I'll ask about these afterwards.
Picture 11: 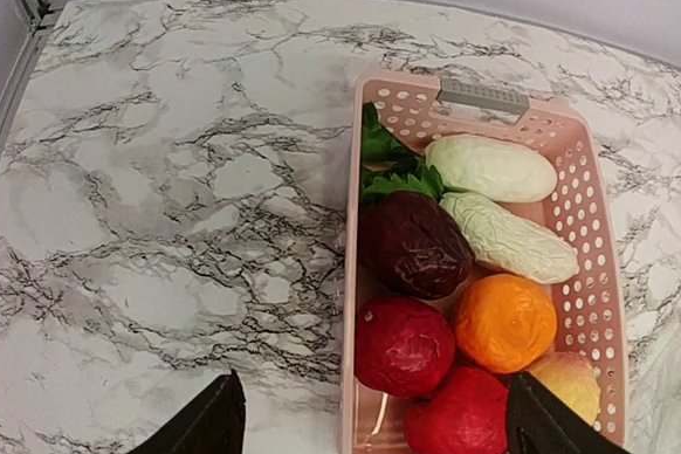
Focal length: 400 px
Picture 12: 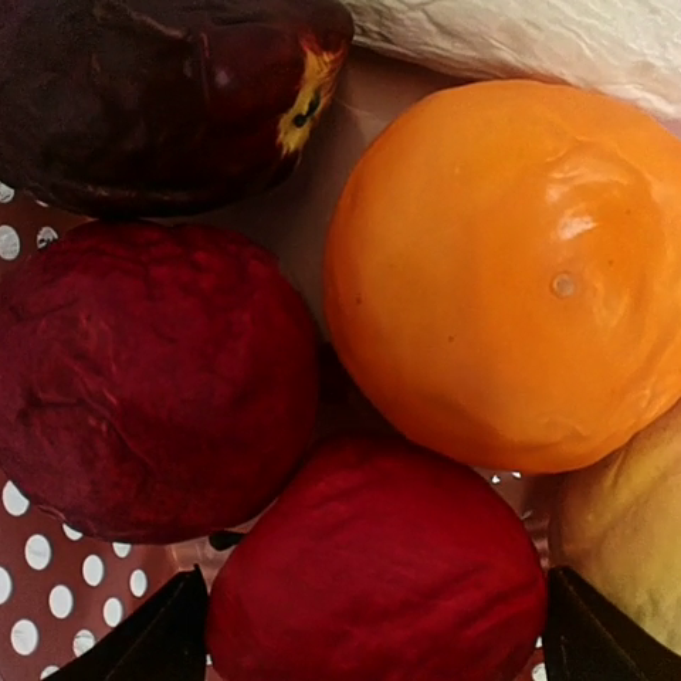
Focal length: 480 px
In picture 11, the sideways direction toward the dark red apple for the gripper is right.
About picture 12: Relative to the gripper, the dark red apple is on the left.
